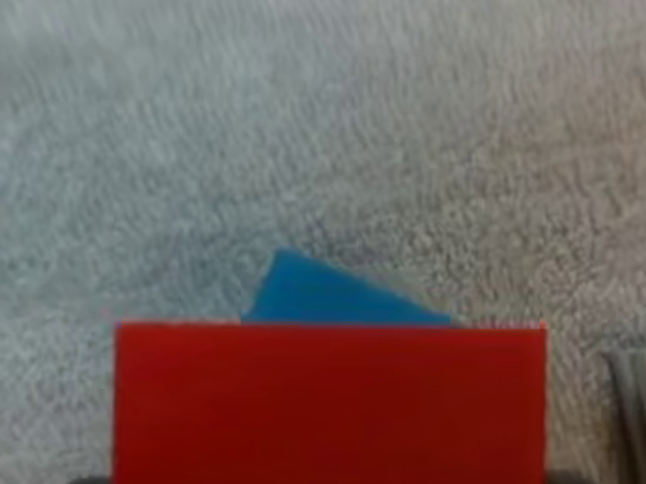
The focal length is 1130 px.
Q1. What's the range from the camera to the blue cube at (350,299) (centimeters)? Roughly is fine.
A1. 20 cm

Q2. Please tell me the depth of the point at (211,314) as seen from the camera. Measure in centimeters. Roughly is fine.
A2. 24 cm

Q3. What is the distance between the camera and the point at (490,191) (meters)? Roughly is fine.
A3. 0.25 m

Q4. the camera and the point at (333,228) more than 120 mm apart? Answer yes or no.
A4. yes

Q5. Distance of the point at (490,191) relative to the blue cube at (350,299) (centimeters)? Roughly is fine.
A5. 6 cm

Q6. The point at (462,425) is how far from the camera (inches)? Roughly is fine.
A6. 4 in

